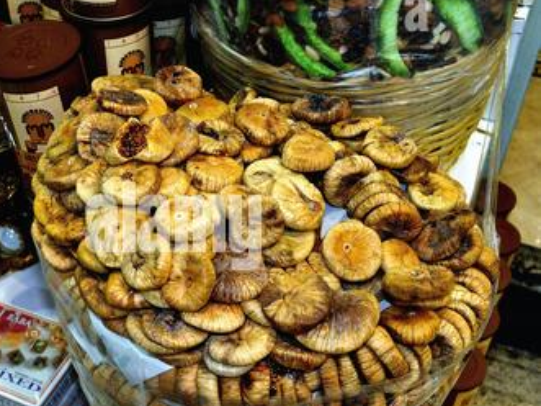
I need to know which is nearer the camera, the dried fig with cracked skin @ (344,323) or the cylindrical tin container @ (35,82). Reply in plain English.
The dried fig with cracked skin, it seems.
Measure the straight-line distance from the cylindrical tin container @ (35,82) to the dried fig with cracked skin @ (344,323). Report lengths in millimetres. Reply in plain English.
roughly 391 mm
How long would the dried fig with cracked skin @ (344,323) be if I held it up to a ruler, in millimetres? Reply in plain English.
It's about 62 mm long.
